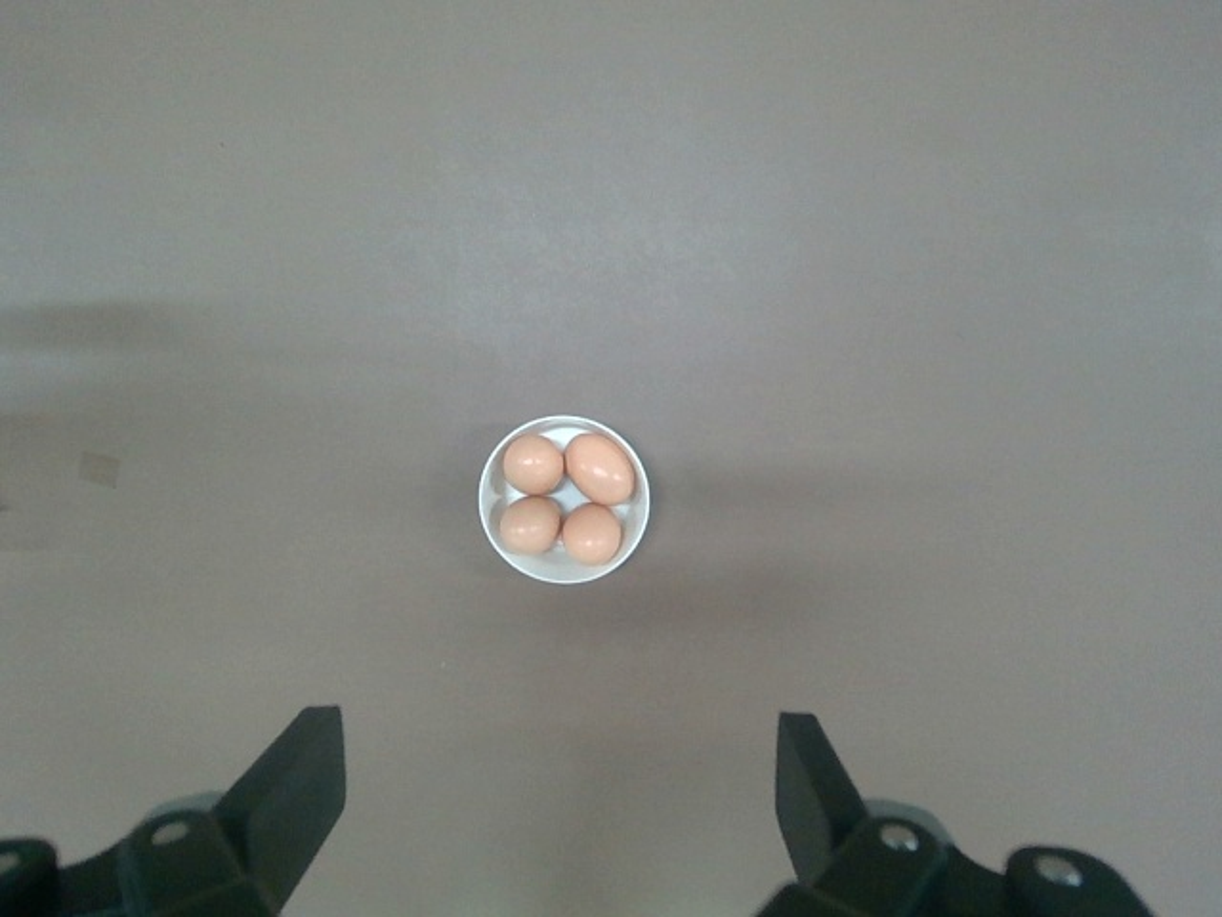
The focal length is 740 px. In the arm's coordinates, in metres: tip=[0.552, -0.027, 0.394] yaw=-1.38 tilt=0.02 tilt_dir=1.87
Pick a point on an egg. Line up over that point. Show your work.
Egg: pixel (596, 463)
Where the gripper would land: (606, 487)
Offset right in the picture ≈ -0.007 m
Offset up in the picture ≈ 0.018 m
Picture right, in the arm's axes = (cos(yaw), sin(yaw)) = (cos(-1.38), sin(-1.38)) = (0.190, -0.982)
Picture up, in the arm's axes = (-sin(yaw), cos(yaw)) = (0.982, 0.190)
Move = offset right × picture right + offset up × picture up = -0.007 × (0.190, -0.982) + 0.018 × (0.982, 0.190) = (0.016, 0.010) m
New position = tip + move = (0.552, -0.027) + (0.016, 0.010) = (0.568, -0.017) m
Distance to move = √(0.016² + 0.010²) = 0.019 m
Already lined up (within 0.02 m)? 0.019 < 0.02, so yes
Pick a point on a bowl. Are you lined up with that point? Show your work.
Bowl: pixel (554, 564)
Where the gripper would land: (606, 487)
Offset right in the picture ≈ -0.037 m
Offset up in the picture ≈ -0.056 m
Picture right, in the arm's axes = (cos(yaw), sin(yaw)) = (cos(-1.38), sin(-1.38)) = (0.190, -0.982)
Picture up, in the arm's axes = (-sin(yaw), cos(yaw)) = (0.982, 0.190)
Move = offset right × picture right + offset up × picture up = -0.037 × (0.190, -0.982) + (-0.056) × (0.982, 0.190) = (-0.062, 0.026) m
New position = tip + move = (0.552, -0.027) + (-0.062, 0.026) = (0.490, -0.001) m
Distance to move = √((-0.062)² + 0.026²) = 0.067 m
Lined up (within 0.02 m)? 0.067 ≥ 0.02, so no
